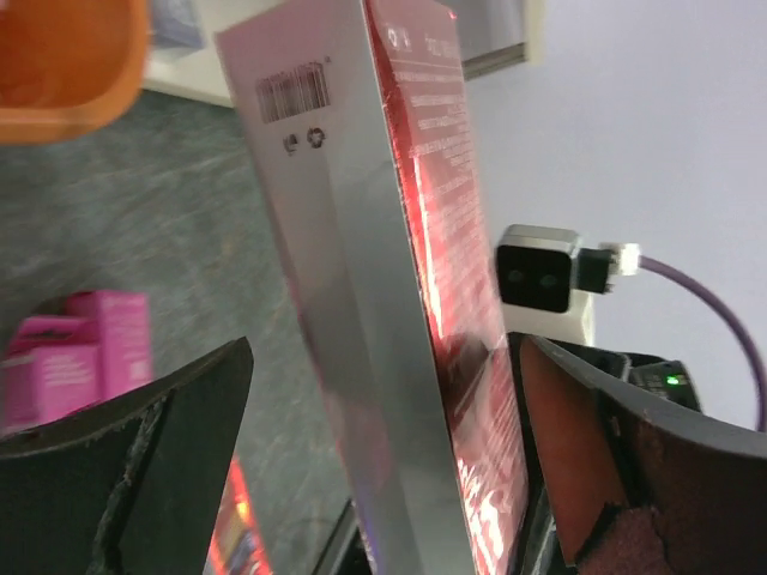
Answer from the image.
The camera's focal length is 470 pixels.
how far from the box at <348, 86> are the gripper tips right now
[cm] Answer in JSON.
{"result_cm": 8}
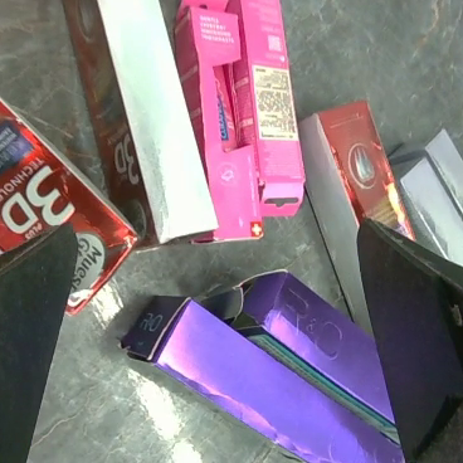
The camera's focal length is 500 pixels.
how far from the box at <117, 29> are the gripper tips right now
[cm] Answer in JSON.
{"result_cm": 17}
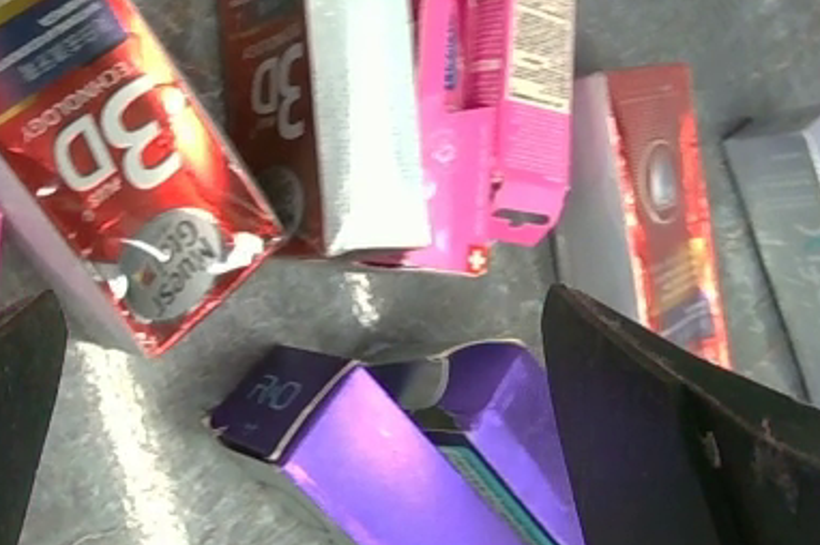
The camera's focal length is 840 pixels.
how far from the box at <314, 20> are the gripper tips right now
[cm] Answer in JSON.
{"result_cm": 12}
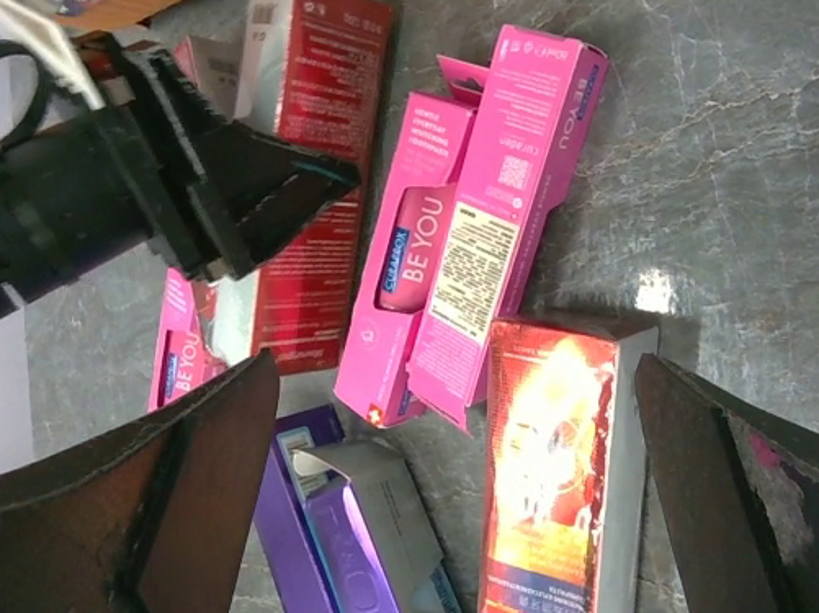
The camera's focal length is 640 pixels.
how far from the box at <568, 447> are the gripper tips right now
[cm] Answer in JSON.
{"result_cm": 11}
